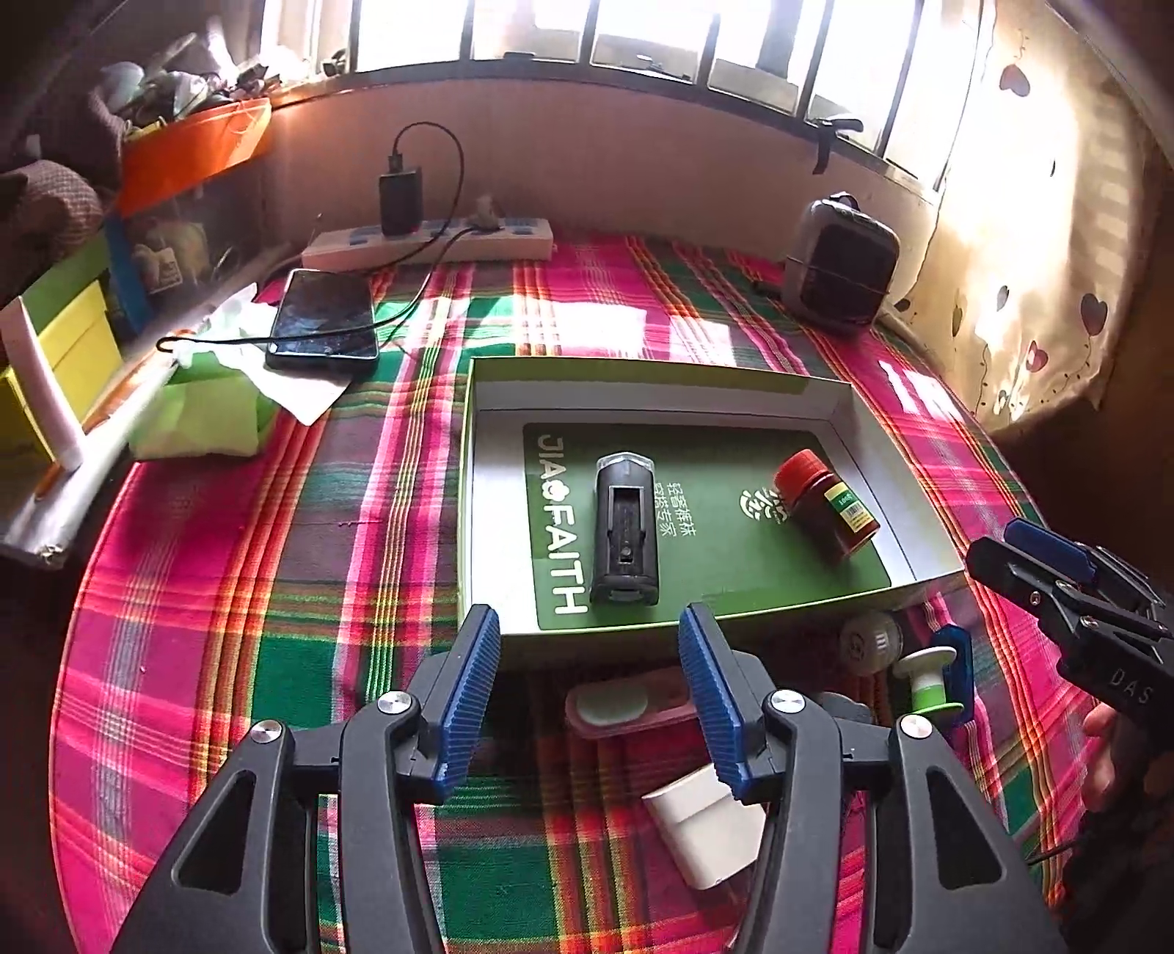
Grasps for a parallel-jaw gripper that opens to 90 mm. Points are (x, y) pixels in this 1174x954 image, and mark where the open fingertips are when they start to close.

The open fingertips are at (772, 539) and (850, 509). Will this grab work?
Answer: Yes

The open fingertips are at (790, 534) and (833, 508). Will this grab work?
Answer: Yes

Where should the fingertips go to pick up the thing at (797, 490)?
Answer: [[765, 461], [869, 579]]

